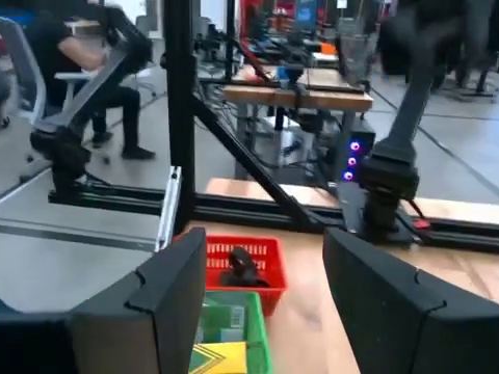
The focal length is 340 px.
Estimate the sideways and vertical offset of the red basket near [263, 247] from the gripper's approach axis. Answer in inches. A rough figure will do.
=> right: 1 inch and down: 8 inches
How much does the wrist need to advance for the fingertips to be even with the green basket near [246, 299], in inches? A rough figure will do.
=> 9 inches
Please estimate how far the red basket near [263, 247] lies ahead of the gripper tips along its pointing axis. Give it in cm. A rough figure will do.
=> 34 centimetres
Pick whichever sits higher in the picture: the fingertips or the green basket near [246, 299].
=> the fingertips
